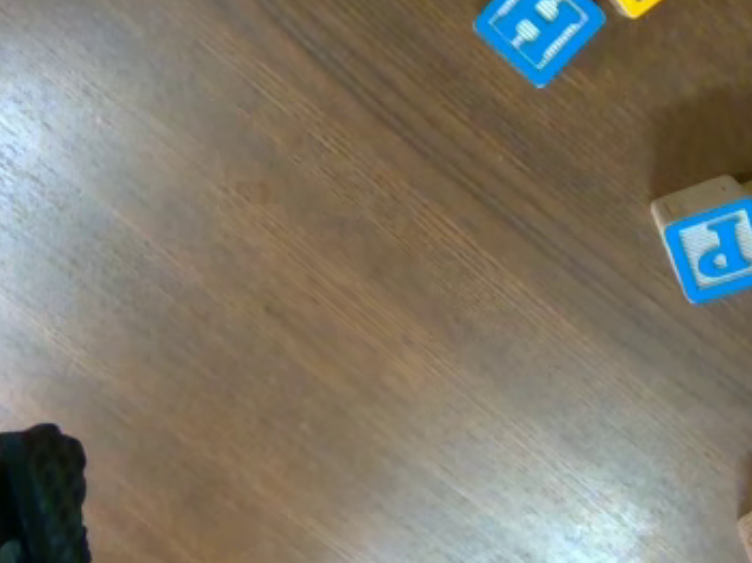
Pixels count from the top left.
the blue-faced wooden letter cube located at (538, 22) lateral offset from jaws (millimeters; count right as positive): 35
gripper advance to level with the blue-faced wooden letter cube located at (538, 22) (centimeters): 15
